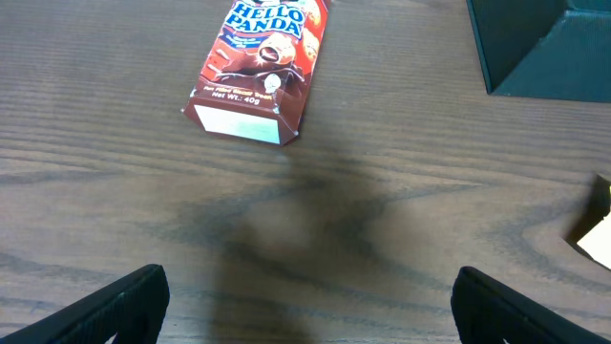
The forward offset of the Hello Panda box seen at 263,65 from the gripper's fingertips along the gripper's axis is 13.7 cm.
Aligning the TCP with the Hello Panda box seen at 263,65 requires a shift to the left.
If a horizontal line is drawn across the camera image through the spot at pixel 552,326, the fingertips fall above it.
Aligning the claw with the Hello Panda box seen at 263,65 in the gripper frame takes 2.8 cm to the left and 4.6 cm up.
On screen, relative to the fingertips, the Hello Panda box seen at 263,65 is higher.
